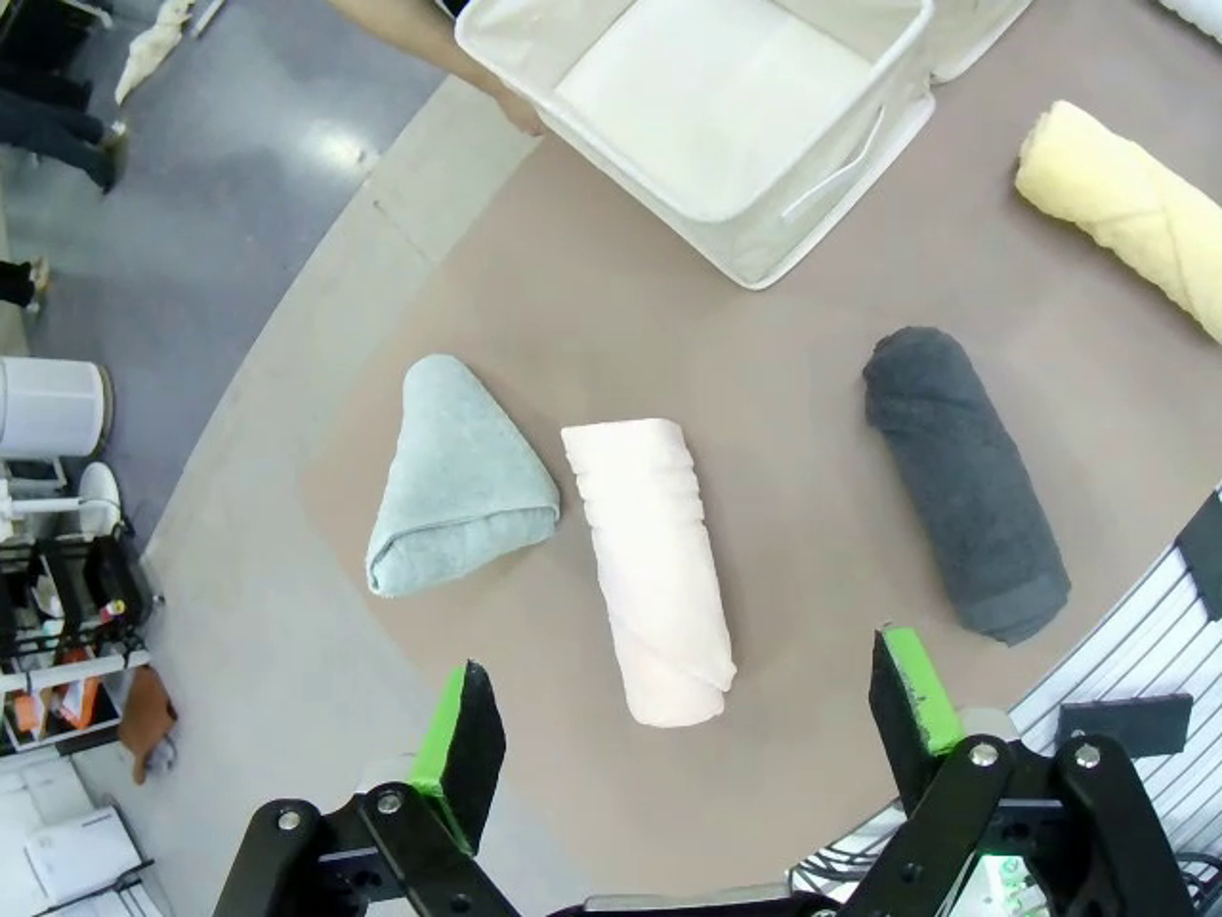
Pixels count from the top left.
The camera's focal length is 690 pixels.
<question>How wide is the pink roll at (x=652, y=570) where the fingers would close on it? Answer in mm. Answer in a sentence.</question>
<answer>The pink roll at (x=652, y=570) has a width of 81 millimetres.</answer>
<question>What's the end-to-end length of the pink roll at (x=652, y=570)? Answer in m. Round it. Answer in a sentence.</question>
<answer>The real-world length of the pink roll at (x=652, y=570) comes to approximately 0.22 metres.</answer>
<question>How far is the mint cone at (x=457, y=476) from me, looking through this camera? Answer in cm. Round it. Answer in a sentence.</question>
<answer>The depth of the mint cone at (x=457, y=476) is 46 centimetres.</answer>
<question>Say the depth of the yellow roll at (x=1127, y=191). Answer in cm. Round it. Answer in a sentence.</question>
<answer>The z-distance from the camera to the yellow roll at (x=1127, y=191) is 33 centimetres.</answer>
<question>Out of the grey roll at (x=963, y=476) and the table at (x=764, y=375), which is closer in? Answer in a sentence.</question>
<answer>Measured from the camera, the closer of the grey roll at (x=963, y=476) and the table at (x=764, y=375) is the grey roll.</answer>
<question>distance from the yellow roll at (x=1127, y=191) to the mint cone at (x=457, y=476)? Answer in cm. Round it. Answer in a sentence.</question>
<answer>The actual distance between the yellow roll at (x=1127, y=191) and the mint cone at (x=457, y=476) is close to 49 centimetres.</answer>
